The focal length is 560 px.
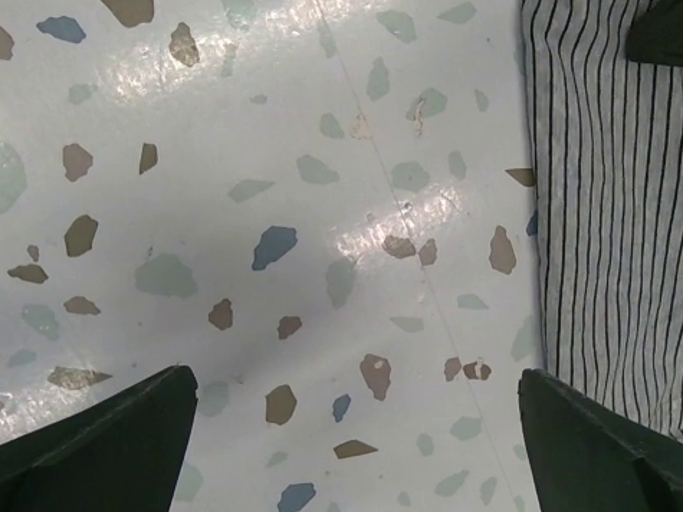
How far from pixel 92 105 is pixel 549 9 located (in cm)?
16.7

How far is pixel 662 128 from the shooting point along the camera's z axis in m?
0.236

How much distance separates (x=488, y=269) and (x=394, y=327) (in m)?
0.046

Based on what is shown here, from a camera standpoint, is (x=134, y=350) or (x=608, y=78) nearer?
(x=134, y=350)

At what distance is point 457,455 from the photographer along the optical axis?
0.240 m

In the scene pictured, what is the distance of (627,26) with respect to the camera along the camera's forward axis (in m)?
0.224

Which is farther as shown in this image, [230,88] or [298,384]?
[298,384]

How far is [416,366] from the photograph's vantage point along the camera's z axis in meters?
0.226

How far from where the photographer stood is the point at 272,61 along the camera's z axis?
0.625 feet

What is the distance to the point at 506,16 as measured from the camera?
211mm

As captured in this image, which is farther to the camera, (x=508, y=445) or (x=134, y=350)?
(x=508, y=445)

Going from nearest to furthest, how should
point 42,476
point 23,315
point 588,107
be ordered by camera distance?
1. point 42,476
2. point 23,315
3. point 588,107

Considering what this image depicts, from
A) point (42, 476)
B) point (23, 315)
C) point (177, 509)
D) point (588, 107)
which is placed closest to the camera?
point (42, 476)

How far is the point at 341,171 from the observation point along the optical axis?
20.3 cm

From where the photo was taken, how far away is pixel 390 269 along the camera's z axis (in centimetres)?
21.5

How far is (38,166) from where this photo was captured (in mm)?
177

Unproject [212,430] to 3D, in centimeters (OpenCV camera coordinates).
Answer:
(-4.7, 6.4, 20.6)

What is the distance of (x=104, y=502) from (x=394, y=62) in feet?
0.537

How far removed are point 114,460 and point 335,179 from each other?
0.125 m

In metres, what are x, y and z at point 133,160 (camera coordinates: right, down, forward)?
(-0.065, -0.030, 0.184)

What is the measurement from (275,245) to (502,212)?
93mm

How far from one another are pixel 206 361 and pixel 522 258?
0.133 m

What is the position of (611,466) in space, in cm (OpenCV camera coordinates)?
(4.4, 3.4, 8.5)
